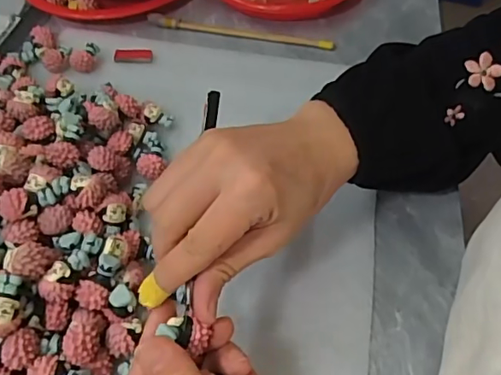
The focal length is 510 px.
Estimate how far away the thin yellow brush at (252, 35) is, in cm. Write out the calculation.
Opposite edges: (147, 19), (334, 47)
Real size parallel to the image plane ≈ 18.3 cm
Size in pixels = √((334 - 147)² + (47 - 19)²) = 189 px
Depth = focal length × real size / size in pixels = 510 × 18.3 / 189 = 49.4 cm
